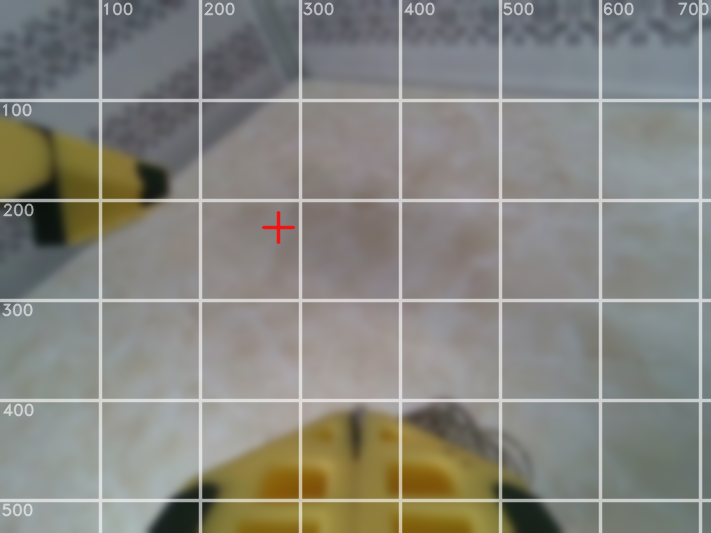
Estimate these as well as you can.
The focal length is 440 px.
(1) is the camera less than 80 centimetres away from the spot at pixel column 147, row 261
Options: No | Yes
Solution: Yes
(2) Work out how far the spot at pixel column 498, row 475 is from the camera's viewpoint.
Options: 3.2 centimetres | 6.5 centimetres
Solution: 6.5 centimetres
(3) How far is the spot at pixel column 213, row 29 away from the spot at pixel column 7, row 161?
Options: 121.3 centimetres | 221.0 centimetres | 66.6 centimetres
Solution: 66.6 centimetres
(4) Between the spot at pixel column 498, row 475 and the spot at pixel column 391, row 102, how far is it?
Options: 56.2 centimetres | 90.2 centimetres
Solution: 56.2 centimetres
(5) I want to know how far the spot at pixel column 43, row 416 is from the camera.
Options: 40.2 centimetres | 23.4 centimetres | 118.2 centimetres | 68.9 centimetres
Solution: 40.2 centimetres
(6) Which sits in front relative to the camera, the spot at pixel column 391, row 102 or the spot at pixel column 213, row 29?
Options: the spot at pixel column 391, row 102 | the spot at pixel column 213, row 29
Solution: the spot at pixel column 391, row 102
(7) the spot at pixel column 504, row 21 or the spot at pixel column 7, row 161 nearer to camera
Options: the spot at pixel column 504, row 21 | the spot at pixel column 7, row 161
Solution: the spot at pixel column 7, row 161
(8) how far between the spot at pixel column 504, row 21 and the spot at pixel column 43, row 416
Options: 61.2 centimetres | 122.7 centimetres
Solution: 61.2 centimetres
